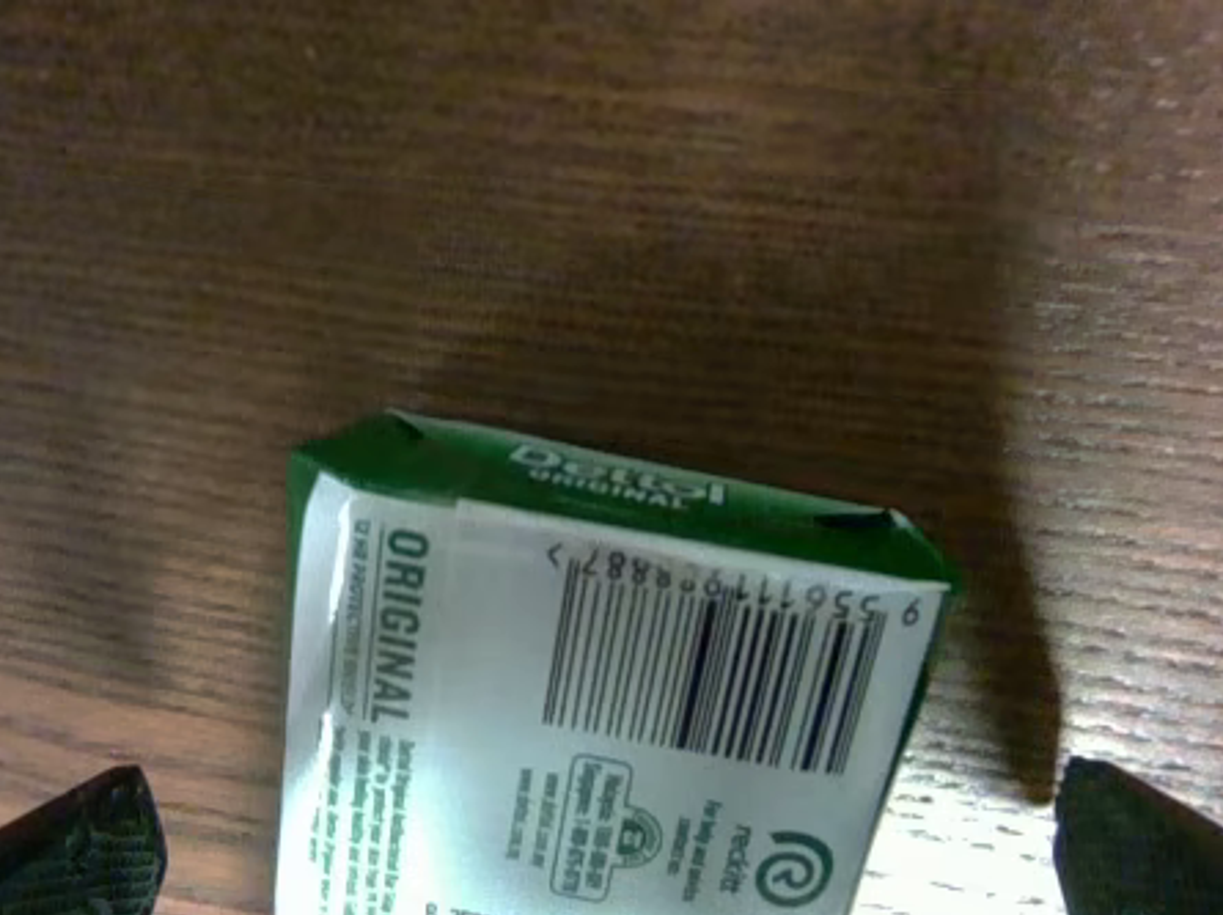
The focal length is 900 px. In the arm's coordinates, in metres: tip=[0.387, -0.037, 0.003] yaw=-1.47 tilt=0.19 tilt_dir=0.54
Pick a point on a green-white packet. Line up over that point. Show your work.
Green-white packet: at (608, 647)
Going straight down, the gripper lands at: (583, 818)
Error right in the picture ≈ 0.004 m
Error up in the picture ≈ 0.027 m
Picture right, in the arm's axes = (cos(yaw), sin(yaw)) = (cos(-1.47), sin(-1.47)) = (0.101, -0.995)
Picture up, in the arm's axes = (-sin(yaw), cos(yaw)) = (0.995, 0.101)
Move = error right × picture right + error up × picture up = 0.004 × (0.101, -0.995) + 0.027 × (0.995, 0.101) = (0.027, -0.001) m
New position = tip + move = (0.387, -0.037) + (0.027, -0.001) = (0.414, -0.038) m
Distance to move = √(0.027² + (-0.001)²) = 0.027 m
Lined up to begin with (within 0.02 m)? 0.027 ≥ 0.02, so no
